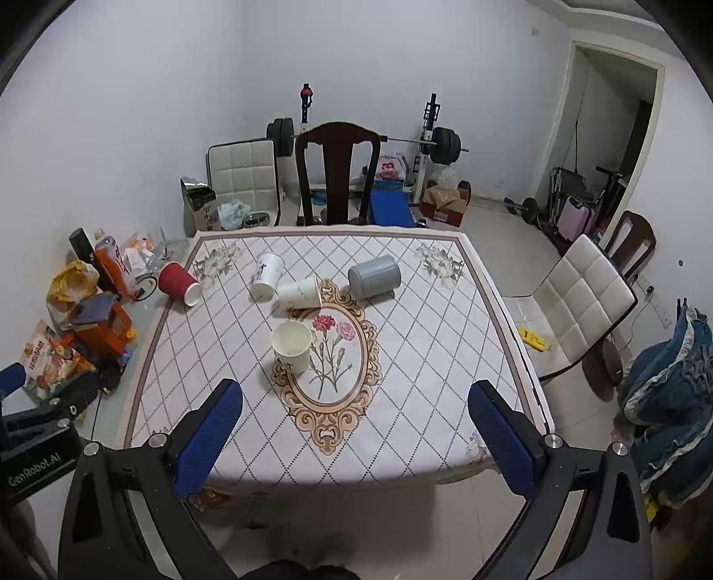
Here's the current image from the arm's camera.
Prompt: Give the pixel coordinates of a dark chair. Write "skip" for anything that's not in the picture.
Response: <337, 174>

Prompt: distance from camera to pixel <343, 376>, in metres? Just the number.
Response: 0.521

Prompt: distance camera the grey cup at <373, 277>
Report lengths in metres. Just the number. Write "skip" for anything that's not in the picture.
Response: 0.611

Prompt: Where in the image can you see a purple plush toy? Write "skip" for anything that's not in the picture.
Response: skip

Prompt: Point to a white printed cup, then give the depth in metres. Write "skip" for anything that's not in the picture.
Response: <266, 277>, 0.613 m

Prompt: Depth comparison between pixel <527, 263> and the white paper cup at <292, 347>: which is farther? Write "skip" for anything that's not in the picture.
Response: pixel <527, 263>

